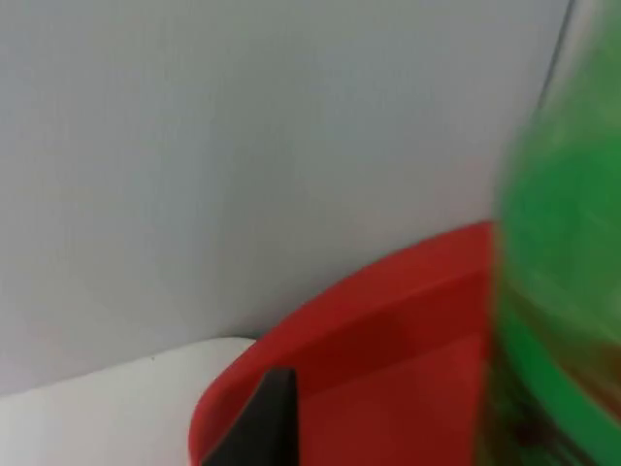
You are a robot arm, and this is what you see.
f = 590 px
The distance from the camera to point (330, 348) is 0.219m.
Point (162, 419) and point (310, 42) are 0.151m apart.
Measured from the camera, point (162, 419) is 0.221m away.
The estimated depth of point (143, 126) from the camera is 0.136m.
Checking point (310, 42) against point (182, 347), the one with less depth is point (310, 42).
Point (397, 233) appears at a camera distance of 0.206m.
The distance separating point (182, 347) and point (397, 233) is roughly 0.089m.
